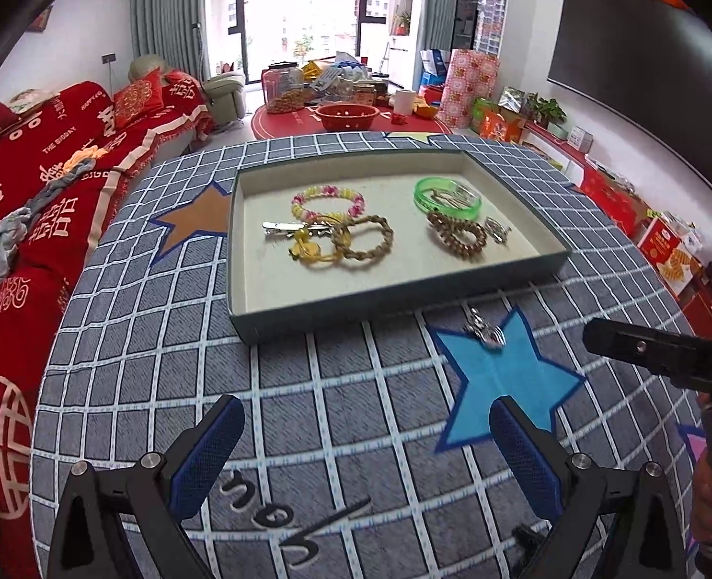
From the camera's viewpoint, the farther of the silver heart pendant at (486, 330) and the metal clip at (282, 227) is the metal clip.
From the camera's viewpoint, the farther of the shallow grey-green tray at (248, 292) and the silver ornament at (498, 229) is the silver ornament.
From the camera's viewpoint, the farther of the surface at (326, 258) and the surface at (192, 527) is the surface at (326, 258).
From the camera's viewpoint, the farther of the surface at (137, 172) and the surface at (496, 449) is the surface at (137, 172).
From the camera's viewpoint, the farther of the surface at (194, 288) and the surface at (512, 458) is the surface at (194, 288).
Relative to the camera, the surface at (276, 113) sits at a depth of 100 cm.
Between the shallow grey-green tray at (248, 292) and the silver heart pendant at (486, 330), the distance is 18 cm.
